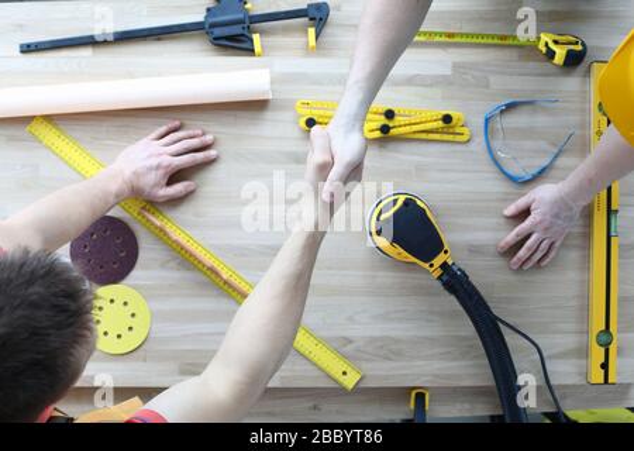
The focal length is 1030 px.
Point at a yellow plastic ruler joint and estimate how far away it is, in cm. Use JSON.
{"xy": [193, 250], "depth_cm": 188.4}
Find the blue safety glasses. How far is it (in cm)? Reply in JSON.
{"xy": [509, 155], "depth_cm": 193.3}
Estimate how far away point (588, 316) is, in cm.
192.3
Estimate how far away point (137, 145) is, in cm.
190.4
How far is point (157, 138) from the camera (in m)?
1.910
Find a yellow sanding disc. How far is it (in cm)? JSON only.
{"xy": [120, 319], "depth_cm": 188.3}
